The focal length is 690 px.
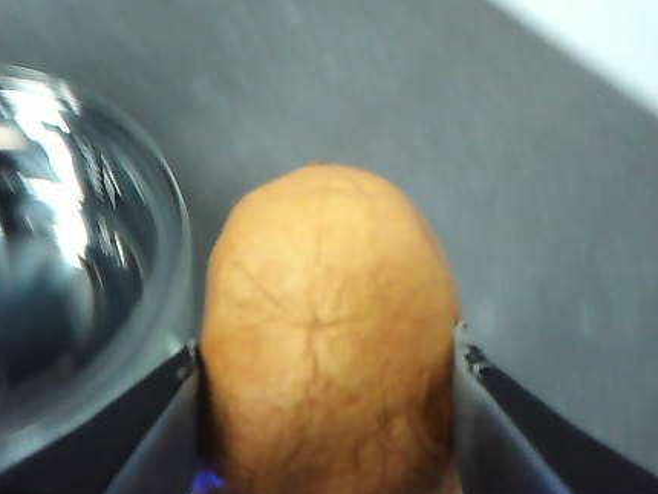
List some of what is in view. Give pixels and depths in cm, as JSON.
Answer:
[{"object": "orange-brown potato", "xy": [325, 325], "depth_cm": 10.9}]

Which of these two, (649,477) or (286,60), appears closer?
(649,477)

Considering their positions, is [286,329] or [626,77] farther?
[626,77]

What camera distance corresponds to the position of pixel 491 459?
0.103 m

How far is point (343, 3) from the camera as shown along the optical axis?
680mm

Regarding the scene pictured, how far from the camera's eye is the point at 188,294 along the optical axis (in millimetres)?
392

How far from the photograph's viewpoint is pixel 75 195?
450 mm

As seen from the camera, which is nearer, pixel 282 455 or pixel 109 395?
pixel 282 455

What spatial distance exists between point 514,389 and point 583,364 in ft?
1.521

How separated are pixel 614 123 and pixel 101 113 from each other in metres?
0.495

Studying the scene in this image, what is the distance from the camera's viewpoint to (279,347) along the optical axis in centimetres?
10.9

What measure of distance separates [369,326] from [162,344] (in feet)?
0.885

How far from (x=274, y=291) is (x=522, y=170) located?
21.44 inches

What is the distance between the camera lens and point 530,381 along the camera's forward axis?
52.4 centimetres

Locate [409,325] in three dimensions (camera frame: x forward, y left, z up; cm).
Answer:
(11.4, -1.3, -1.3)

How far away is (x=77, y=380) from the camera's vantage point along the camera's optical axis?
1.155ft

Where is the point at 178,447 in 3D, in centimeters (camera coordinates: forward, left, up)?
(10.8, 2.3, -3.1)

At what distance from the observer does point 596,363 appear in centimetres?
54.1
